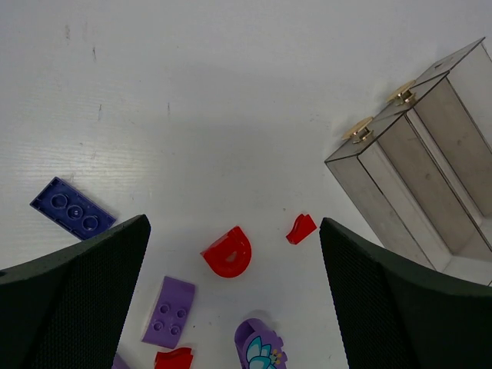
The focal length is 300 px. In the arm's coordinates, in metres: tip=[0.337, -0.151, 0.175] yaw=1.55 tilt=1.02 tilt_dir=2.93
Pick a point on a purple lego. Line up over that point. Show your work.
Purple lego: pixel (170, 315)
Where the gripper would land: (191, 220)
Offset right in the image ≈ -0.018 m
Offset up in the image ≈ -0.085 m
Image right, in the arm's axes = (cos(yaw), sin(yaw)) = (cos(1.55), sin(1.55)) = (0.021, 1.000)
Image up, in the arm's axes = (-sin(yaw), cos(yaw)) = (-1.000, 0.021)
Move = offset right × image right + offset up × image up = -0.018 × (0.021, 1.000) + (-0.085) × (-1.000, 0.021) = (0.085, -0.020) m
Target = tip + move = (0.337, -0.151) + (0.085, -0.020) = (0.422, -0.171) m
Distance to move = √(0.085² + (-0.020)²) = 0.087 m
Already lined up (within 0.02 m)? 0.087 ≥ 0.02, so no
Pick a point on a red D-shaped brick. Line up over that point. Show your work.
Red D-shaped brick: pixel (227, 257)
Where the gripper would land: (191, 220)
Offset right in the image ≈ 0.035 m
Offset up in the image ≈ -0.034 m
Image right, in the arm's axes = (cos(yaw), sin(yaw)) = (cos(1.55), sin(1.55)) = (0.021, 1.000)
Image up, in the arm's axes = (-sin(yaw), cos(yaw)) = (-1.000, 0.021)
Move = offset right × image right + offset up × image up = 0.035 × (0.021, 1.000) + (-0.034) × (-1.000, 0.021) = (0.035, 0.034) m
Target = tip + move = (0.337, -0.151) + (0.035, 0.034) = (0.372, -0.117) m
Distance to move = √(0.035² + 0.034²) = 0.049 m
Already lined up (within 0.02 m)? 0.049 ≥ 0.02, so no
